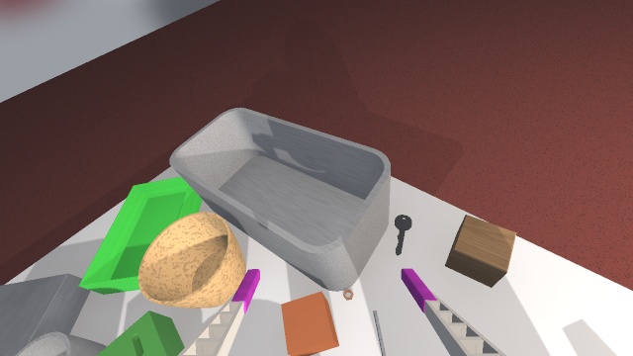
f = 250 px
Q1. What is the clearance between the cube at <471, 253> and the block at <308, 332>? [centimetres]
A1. about 13.0 centimeters

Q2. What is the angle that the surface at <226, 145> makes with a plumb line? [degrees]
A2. about 0°

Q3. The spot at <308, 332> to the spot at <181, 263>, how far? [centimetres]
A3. about 18.1 centimeters

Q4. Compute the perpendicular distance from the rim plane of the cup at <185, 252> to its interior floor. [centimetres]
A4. about 6.9 centimeters

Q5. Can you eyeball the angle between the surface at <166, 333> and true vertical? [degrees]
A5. about 0°

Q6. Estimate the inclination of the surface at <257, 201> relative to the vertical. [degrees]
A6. about 90°

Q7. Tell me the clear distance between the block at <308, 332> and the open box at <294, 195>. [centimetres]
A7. about 1.2 centimeters

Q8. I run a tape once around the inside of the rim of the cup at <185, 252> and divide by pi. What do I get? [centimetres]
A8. about 9.3 centimeters

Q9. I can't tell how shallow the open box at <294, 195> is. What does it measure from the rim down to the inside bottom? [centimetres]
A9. about 9.4 centimeters

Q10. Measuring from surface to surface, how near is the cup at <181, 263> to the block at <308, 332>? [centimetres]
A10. about 6.2 centimeters

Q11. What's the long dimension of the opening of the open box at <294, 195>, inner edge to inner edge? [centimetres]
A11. about 25.0 centimeters

